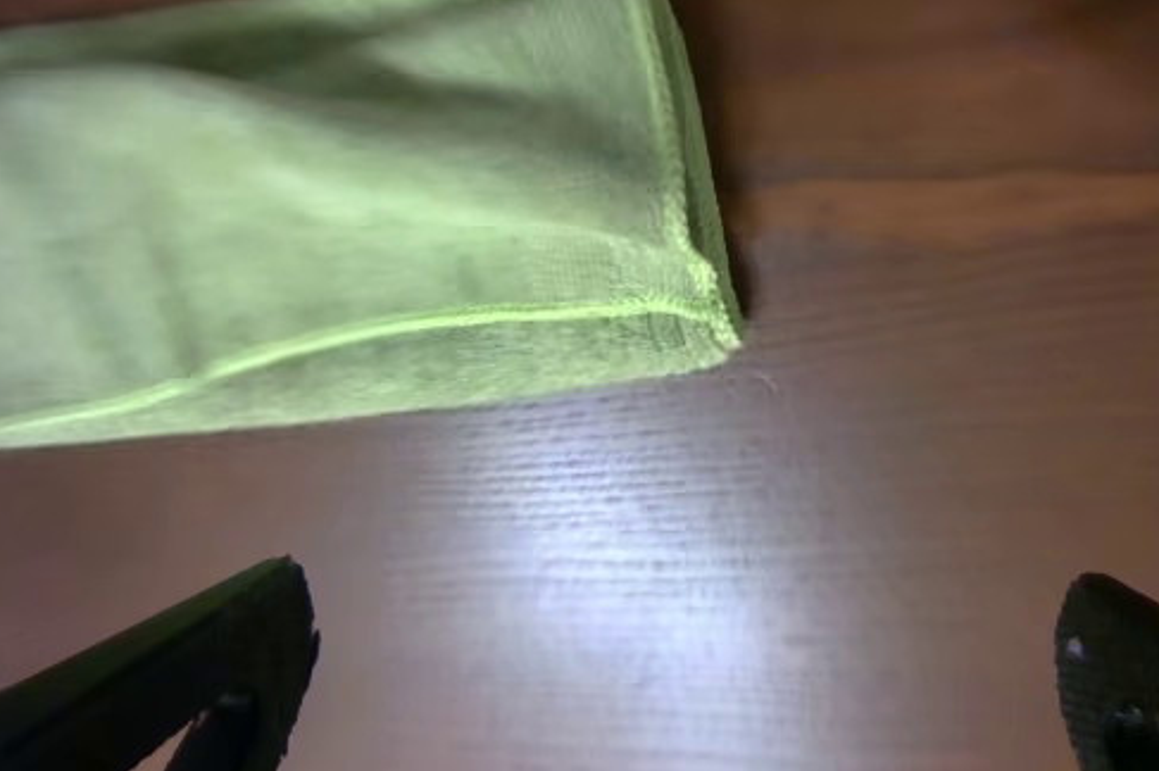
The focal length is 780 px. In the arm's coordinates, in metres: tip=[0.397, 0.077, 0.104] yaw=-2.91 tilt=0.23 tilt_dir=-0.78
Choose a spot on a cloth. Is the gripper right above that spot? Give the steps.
Cloth: at (317, 198)
Spot straight below the gripper: (734, 382)
Gap right in the image ≈ -0.103 m
Gap up in the image ≈ 0.047 m
Image right, in the arm's axes = (cos(yaw), sin(yaw)) = (cos(-2.91), sin(-2.91)) = (-0.973, -0.230)
Image up, in the arm's axes = (-sin(yaw), cos(yaw)) = (0.230, -0.973)
Move = gap right * image right + gap up * image up = -0.103 * (-0.973, -0.230) + 0.047 * (0.230, -0.973) = (0.111, -0.022) m
Target = tip + move = (0.397, 0.077) + (0.111, -0.022) = (0.508, 0.055) m
Length of the move = sqrt(0.111^2 + (-0.022)^2) = 0.113 m
Lined up (within 0.02 m)? 0.113 >= 0.02, so no
